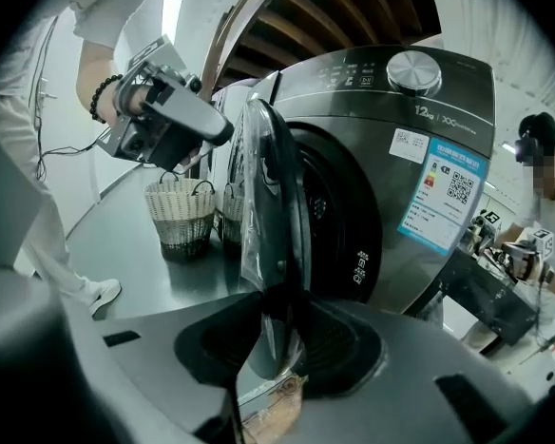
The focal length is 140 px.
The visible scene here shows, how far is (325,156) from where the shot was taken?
20.3 cm

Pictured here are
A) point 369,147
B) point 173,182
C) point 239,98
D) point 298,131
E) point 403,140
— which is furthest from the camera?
point 173,182

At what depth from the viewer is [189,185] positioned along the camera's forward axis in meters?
0.918

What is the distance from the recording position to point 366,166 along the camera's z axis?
0.154 metres

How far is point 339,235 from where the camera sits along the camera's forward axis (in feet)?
0.678

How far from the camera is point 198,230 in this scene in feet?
2.446

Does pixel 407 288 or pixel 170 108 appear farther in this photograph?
pixel 407 288

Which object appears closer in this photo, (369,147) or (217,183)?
(369,147)

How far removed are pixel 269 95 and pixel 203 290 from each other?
2.650ft

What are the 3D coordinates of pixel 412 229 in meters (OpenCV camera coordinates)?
(0.148, 0.008, 0.122)

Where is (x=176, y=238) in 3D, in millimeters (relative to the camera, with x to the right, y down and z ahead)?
(-544, 87, 683)

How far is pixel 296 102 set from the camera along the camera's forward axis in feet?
0.734

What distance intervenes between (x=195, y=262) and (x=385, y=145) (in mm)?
947

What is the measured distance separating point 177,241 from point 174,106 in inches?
30.80

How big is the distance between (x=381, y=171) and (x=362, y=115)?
0.263 ft

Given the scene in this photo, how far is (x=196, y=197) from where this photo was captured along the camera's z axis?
2.111 ft

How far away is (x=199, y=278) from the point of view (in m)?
0.687
